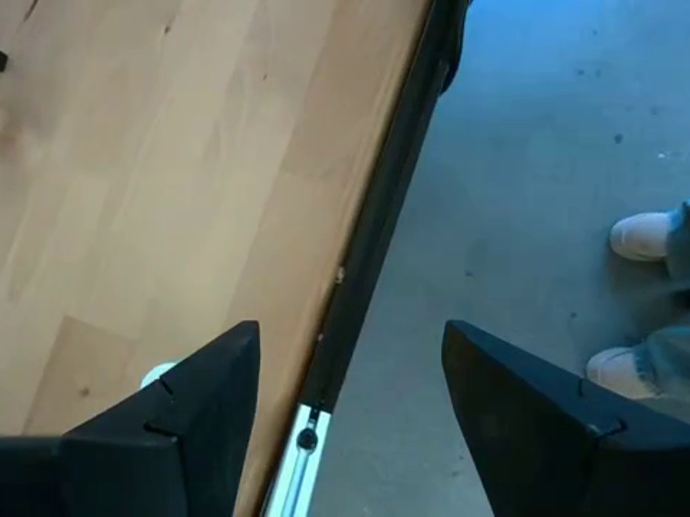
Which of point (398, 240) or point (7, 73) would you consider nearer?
point (7, 73)

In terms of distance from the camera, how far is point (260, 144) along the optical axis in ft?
0.924

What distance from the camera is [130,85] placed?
27.9 cm

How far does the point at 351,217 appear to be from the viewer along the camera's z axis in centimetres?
28.4

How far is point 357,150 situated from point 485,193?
0.896 metres

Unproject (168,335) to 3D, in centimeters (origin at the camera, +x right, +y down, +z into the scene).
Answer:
(-10.5, 4.6, 26.9)

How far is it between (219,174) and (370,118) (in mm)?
99

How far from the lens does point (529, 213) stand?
112.2cm

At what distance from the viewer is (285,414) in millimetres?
271

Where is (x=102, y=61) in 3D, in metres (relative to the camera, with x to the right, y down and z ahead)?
(-0.152, -0.124, 0.279)

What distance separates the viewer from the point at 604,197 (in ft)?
3.730

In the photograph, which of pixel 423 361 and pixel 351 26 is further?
pixel 423 361

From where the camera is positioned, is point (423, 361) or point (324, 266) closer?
point (324, 266)

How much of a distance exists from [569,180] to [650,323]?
373 millimetres

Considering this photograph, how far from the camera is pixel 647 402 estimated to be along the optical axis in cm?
106.2

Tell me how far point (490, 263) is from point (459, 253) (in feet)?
0.250

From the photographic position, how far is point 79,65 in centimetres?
27.8

